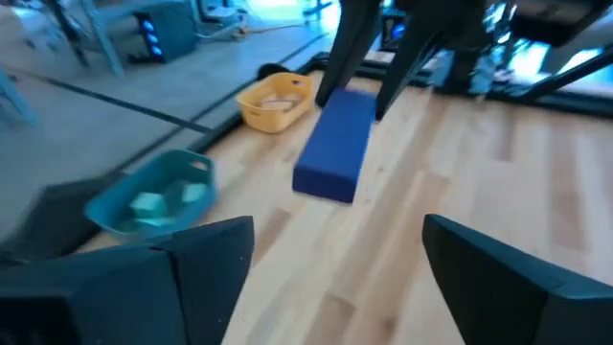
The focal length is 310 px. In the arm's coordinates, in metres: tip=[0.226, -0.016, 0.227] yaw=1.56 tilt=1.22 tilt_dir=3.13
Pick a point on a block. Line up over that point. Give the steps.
Block: pixel (334, 144)
Spot straight below the gripper: below the image
Offset right in the image ≈ -0.001 m
Offset up in the image ≈ 0.026 m
Image right, in the arm's axes = (cos(yaw), sin(yaw)) = (cos(1.56), sin(1.56)) = (0.011, 1.000)
Image up, in the arm's axes = (-sin(yaw), cos(yaw)) = (-1.000, 0.011)
Move = offset right × image right + offset up × image up = -0.001 × (0.011, 1.000) + 0.026 × (-1.000, 0.011) = (-0.026, -0.001) m
Target = tip + move = (0.226, -0.016) + (-0.026, -0.001) = (0.200, -0.017) m
Length of the move = √((-0.026)² + (-0.001)²) = 0.026 m
Lined up already (within 0.02 m)? 0.026 ≥ 0.02, so no
